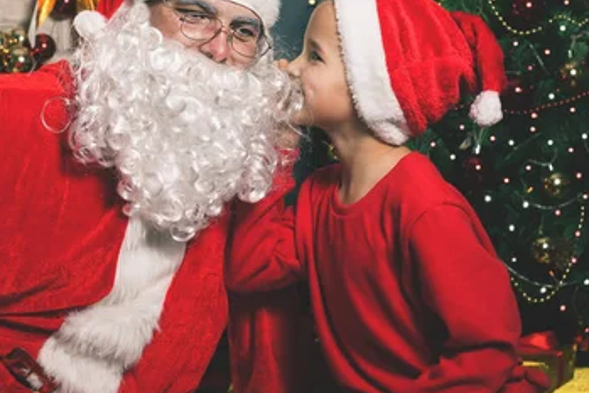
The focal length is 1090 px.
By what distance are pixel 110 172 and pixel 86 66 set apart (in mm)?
229

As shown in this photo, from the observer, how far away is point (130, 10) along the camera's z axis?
241 cm

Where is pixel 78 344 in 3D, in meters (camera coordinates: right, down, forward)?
(-0.45, 0.31, 2.25)

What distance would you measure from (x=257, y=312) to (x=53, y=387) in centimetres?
62

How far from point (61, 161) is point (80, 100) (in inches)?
5.2

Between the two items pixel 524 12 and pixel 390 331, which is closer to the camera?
pixel 390 331

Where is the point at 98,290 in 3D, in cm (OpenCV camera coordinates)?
(-41, 20, 227)

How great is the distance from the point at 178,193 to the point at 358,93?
0.46 meters

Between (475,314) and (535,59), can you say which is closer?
(475,314)

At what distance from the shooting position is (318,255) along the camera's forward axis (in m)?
2.51

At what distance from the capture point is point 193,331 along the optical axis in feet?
7.93

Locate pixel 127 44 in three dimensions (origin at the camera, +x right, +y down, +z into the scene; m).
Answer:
(-0.35, -0.32, 2.26)

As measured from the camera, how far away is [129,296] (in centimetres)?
231

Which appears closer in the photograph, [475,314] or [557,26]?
[475,314]

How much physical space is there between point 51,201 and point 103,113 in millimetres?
210

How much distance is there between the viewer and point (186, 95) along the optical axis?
2232 mm

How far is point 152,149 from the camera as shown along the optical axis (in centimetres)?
224

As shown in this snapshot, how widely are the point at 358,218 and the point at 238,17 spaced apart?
0.52 meters

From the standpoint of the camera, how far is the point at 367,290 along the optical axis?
2.38m

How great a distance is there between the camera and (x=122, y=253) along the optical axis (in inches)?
90.2

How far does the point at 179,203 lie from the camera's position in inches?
88.0
